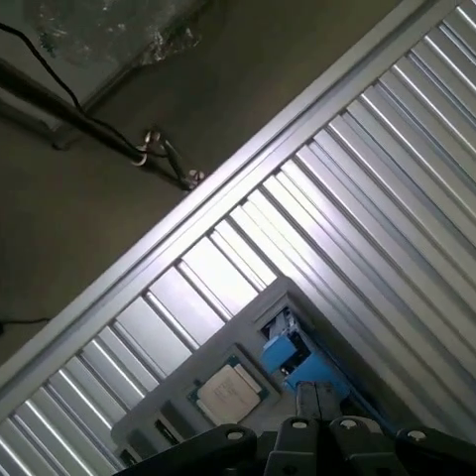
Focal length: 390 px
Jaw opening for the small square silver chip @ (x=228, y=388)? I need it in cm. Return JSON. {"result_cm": 5.0}
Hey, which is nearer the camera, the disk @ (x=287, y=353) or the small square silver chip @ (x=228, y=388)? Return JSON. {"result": "disk"}
